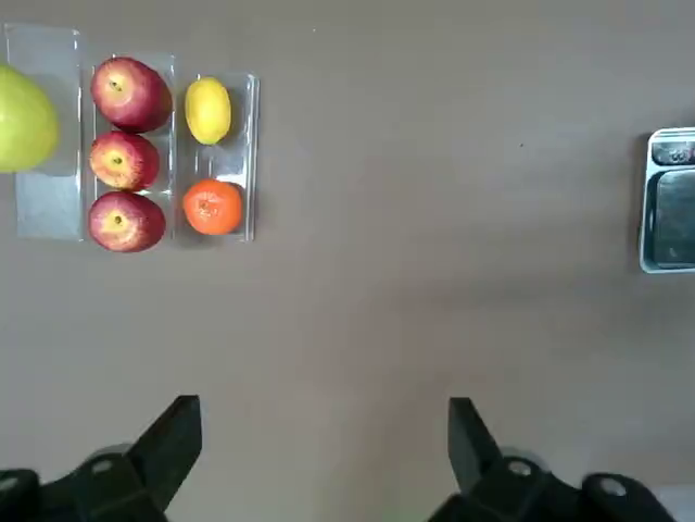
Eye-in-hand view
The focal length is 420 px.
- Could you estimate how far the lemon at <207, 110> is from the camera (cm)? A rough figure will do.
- 53 cm
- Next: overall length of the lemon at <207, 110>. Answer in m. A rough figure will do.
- 0.08 m
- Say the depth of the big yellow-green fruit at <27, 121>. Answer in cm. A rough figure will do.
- 41 cm
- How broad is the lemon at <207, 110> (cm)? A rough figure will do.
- 6 cm
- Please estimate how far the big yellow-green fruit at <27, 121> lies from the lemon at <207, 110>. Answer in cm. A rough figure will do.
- 19 cm
